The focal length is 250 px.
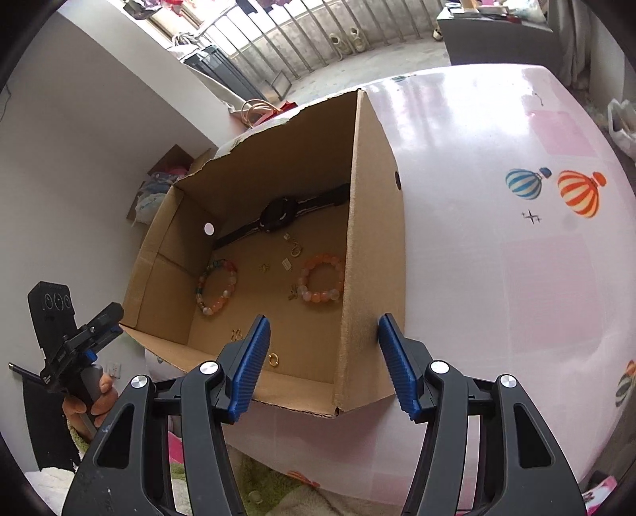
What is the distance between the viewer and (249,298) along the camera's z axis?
0.831 feet

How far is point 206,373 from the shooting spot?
2.67 inches

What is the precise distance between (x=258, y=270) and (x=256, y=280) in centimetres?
1.2

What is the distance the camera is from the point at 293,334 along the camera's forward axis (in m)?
0.210

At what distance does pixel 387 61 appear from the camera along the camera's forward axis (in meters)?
1.259

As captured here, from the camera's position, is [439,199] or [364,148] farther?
[439,199]

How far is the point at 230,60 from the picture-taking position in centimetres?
113.7

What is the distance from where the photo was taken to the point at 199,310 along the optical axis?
0.953 feet

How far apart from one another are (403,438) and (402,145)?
0.896 ft

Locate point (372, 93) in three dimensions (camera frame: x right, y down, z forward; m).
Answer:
(0.072, -0.255, 0.310)

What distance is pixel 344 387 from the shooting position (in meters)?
0.082

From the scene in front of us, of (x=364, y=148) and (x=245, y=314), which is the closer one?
(x=364, y=148)

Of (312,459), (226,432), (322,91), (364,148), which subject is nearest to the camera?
(364,148)

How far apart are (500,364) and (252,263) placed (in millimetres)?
261

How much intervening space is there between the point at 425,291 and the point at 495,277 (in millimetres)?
55

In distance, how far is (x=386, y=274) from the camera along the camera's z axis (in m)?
0.134

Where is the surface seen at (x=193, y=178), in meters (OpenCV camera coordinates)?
(-0.168, -0.100, 0.263)

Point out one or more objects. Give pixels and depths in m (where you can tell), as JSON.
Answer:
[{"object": "cardboard box", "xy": [370, 254], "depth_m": 0.115}, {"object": "beaded bracelet", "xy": [322, 278]}]
